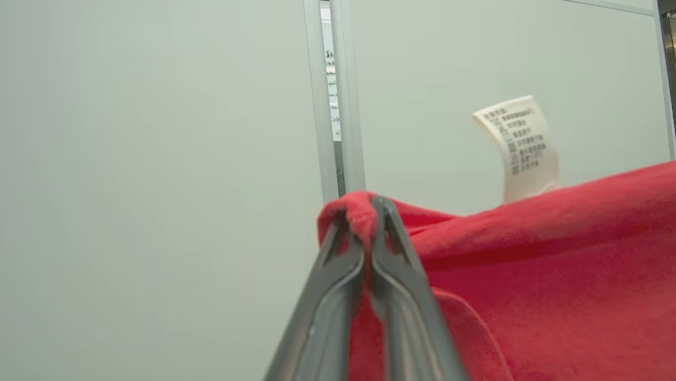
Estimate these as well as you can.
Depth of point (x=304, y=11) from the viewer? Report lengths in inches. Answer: 25.9 inches
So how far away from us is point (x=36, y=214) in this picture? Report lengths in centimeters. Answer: 54.0 centimeters
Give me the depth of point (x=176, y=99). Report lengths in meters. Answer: 0.596 meters
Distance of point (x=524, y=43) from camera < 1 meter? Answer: Yes
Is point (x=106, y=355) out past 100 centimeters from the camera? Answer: No
